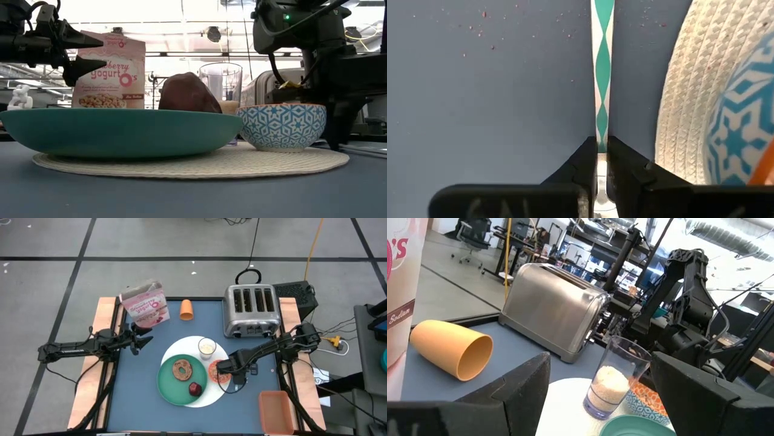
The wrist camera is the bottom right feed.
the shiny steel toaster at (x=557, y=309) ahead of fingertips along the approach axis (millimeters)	396
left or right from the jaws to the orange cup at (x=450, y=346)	left
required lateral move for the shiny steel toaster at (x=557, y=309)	left
